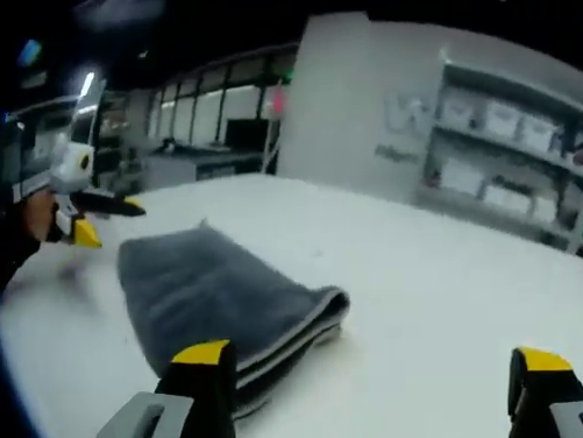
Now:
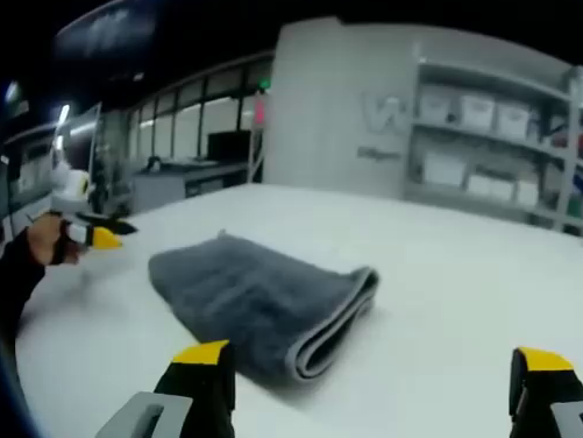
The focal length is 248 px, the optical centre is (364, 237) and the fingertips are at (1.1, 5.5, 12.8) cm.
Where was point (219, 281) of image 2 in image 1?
[175, 279]
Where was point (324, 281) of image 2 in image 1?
[283, 295]
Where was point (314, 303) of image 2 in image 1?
[265, 321]
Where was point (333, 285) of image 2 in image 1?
[292, 303]
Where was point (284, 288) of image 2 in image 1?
[236, 297]
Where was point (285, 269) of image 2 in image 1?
[245, 275]
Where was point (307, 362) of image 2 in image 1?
[238, 396]
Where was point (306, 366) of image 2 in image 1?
[238, 400]
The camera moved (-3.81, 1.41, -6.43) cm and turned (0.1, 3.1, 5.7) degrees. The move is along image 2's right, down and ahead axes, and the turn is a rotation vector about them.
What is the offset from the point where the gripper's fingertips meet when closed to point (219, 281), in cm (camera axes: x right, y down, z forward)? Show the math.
Same point in image 1: (175, 279)
Lens distortion: too large to triangulate
Depth by eye ~ 26.7 cm
Right of the camera ~ -18.0 cm
Down from the camera ~ 5.5 cm
From the fingertips = (right, down, depth) - fingertips = (-18.0, 5.5, 26.7) - (1.1, 5.5, 12.8) = (-19.1, 0.0, 13.9) cm
Between the fingers? no
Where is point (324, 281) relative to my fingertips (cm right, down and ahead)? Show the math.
Same point in image 1: (283, 295)
Lens distortion: small
Corrected for the turn = (283, 295) rotated by (-0.1, -3.1, -5.7) degrees = (274, 305)
Disparity in x = 274 - 324 = -50 px
Pixels from centre = 274 - 364 = -90 px
Depth = (focal length * move right - pixels from centre * move ahead) / disparity = (248 * (-3.81) - (-90) * (-6.43)) / (-50) = (-944.88 - 578.7) / (-50) = -1523.58 / (-50) = 30.5 cm
Right of the camera = (x - centre x) * depth / focal length = (324 - 364) * 30.5 / 248 = -4.9 cm
Down from the camera = (y - centre y) * depth / focal length = (281 - 237) * 30.5 / 248 = 5.4 cm
From the fingertips = (right, down, depth) - fingertips = (-4.9, 5.4, 30.5) - (1.1, 5.5, 12.8) = (-6.0, -0.1, 17.7) cm
Between the fingers? no
